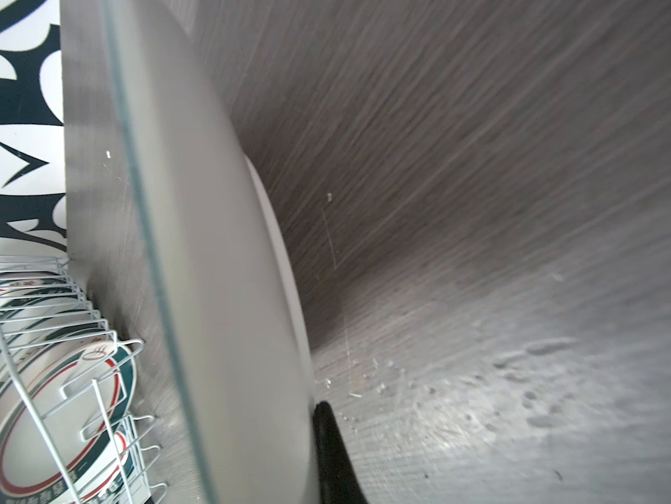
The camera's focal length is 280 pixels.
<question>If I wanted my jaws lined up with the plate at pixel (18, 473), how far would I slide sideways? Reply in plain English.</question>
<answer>My estimate is 12.1 inches to the left.</answer>
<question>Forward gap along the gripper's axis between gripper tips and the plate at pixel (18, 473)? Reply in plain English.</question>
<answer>4.1 inches.</answer>
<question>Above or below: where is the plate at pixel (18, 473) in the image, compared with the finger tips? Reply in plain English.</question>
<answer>In the image, the plate at pixel (18, 473) is below the finger tips.</answer>
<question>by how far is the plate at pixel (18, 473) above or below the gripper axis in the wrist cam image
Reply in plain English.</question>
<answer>It's 9.4 inches down.</answer>
